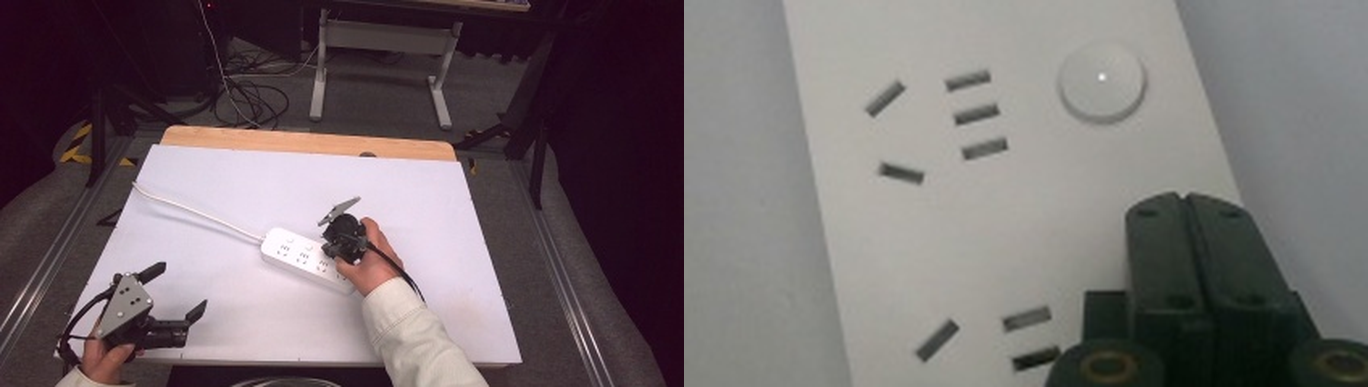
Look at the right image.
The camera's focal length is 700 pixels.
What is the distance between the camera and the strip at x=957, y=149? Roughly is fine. 12 cm
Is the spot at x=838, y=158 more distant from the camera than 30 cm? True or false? False
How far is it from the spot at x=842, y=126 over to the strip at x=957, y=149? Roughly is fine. 2 cm
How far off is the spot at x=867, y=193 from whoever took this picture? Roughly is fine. 12 cm
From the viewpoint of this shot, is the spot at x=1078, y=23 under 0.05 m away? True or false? False
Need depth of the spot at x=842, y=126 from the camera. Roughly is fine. 12 cm
